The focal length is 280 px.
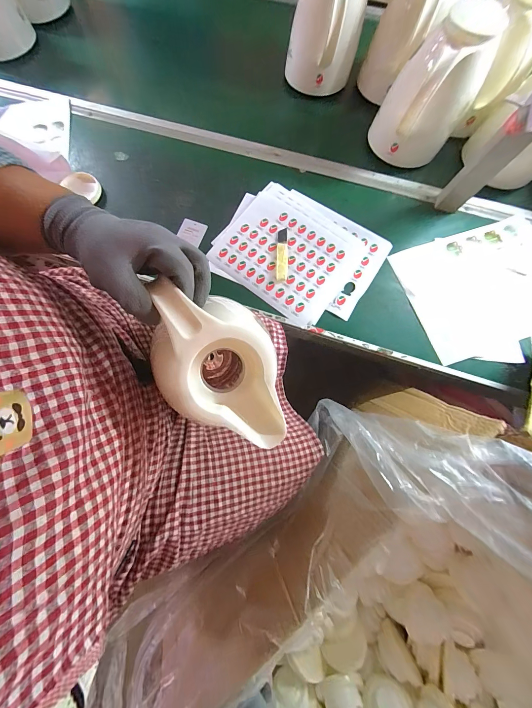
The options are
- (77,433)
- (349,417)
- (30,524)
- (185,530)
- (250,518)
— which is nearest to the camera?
(30,524)

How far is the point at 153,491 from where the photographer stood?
0.36 metres

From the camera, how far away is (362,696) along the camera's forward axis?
0.57 m

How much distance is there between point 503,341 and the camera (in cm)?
53.7

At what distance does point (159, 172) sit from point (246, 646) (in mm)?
751

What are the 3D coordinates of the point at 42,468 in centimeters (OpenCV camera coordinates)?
(-14.3, 7.0, 17.6)

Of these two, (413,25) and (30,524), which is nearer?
(30,524)

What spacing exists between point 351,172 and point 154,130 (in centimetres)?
42.0

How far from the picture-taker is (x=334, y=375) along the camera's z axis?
67.5 cm

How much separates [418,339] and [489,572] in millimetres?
402

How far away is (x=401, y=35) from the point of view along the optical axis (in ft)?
1.59

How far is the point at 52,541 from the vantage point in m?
0.17

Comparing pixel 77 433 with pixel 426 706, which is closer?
pixel 77 433

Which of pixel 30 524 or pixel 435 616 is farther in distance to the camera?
pixel 435 616

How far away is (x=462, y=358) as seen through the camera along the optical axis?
1.701ft

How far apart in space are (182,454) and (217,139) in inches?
23.64

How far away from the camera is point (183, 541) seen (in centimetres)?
37.2

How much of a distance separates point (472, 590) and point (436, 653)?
13.7cm

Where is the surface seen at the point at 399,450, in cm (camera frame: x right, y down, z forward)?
(16.9, 12.0, 40.7)

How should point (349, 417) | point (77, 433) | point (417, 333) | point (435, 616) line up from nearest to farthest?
point (77, 433) → point (349, 417) → point (417, 333) → point (435, 616)

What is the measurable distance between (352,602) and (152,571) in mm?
390

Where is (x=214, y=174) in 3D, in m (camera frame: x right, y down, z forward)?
(-0.108, -0.371, 0.526)

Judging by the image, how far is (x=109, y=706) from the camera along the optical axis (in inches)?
16.72
